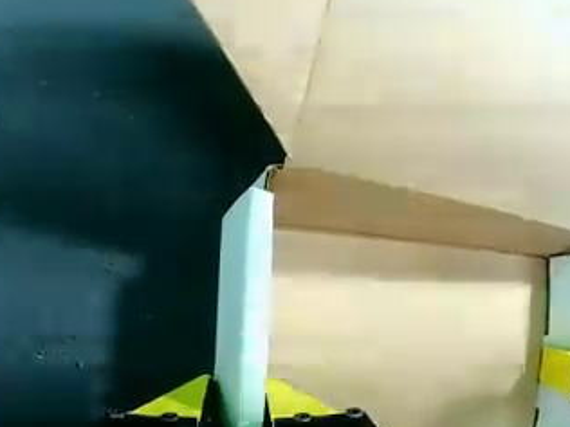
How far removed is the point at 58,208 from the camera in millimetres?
96

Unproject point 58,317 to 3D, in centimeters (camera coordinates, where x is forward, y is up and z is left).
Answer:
(9.0, -2.9, 6.3)

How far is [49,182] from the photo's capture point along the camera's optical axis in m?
0.096

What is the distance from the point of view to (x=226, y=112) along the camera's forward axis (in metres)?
0.122

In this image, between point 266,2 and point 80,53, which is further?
point 80,53

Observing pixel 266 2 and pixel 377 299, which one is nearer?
pixel 266 2

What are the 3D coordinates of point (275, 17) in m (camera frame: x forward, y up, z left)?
(0.066, 0.038, 0.001)

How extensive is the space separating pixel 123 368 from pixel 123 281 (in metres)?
0.025

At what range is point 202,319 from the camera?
0.351 ft

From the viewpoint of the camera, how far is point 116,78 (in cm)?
10.9

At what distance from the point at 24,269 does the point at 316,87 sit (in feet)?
0.297

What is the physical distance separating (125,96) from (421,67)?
8.7 centimetres

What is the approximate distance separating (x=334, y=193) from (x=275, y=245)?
0.099 feet

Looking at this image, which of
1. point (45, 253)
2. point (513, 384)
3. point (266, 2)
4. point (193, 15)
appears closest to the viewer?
point (266, 2)

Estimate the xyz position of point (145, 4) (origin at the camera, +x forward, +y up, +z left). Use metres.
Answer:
(0.117, 0.077, 0.048)

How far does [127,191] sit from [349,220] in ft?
0.221

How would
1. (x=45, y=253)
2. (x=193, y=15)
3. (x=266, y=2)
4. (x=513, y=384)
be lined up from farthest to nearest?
(x=513, y=384)
(x=193, y=15)
(x=45, y=253)
(x=266, y=2)

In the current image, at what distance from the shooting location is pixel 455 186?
0.096 meters

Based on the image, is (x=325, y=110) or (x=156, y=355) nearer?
(x=325, y=110)

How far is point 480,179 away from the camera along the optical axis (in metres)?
0.098

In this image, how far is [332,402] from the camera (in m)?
0.115

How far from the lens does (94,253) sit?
9.8cm

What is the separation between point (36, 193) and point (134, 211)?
30mm
